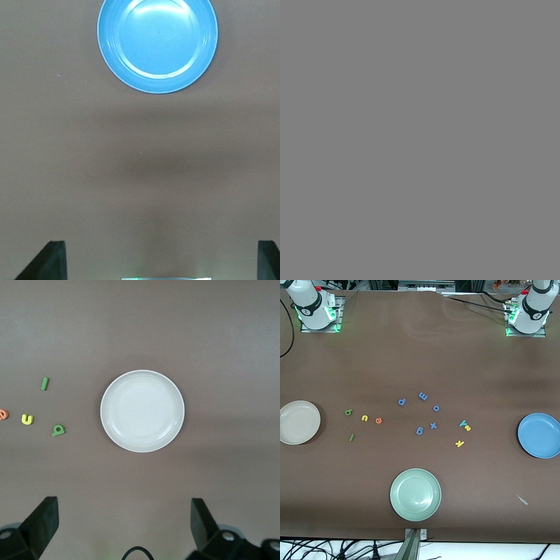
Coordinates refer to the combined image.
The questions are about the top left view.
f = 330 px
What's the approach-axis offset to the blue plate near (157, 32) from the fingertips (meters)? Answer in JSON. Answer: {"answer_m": 0.402}
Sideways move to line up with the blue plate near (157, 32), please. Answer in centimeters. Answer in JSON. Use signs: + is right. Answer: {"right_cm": -3.5}
